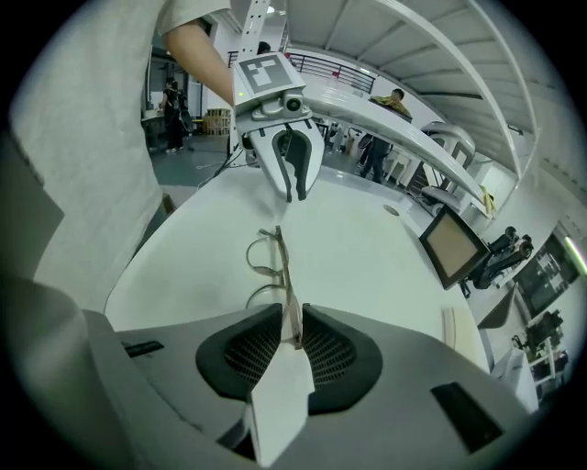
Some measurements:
Which of the spot at pixel (175, 300) and the spot at pixel (363, 213) is the camera farther from?
the spot at pixel (363, 213)
Depth to the spot at pixel (291, 267), please. Measure in cm. Roughly is fine.
approximately 17 centimeters
What distance separates the spot at pixel (267, 189) from the camera in cm? Roughly is fine.
approximately 30 centimeters
camera to the spot at pixel (370, 313) distance pls
Measure in cm. Roughly is fine.
approximately 14 centimeters
How far does the spot at pixel (223, 225) lie from the point of view of this shot in cm? Roughly is fine.
approximately 20 centimeters
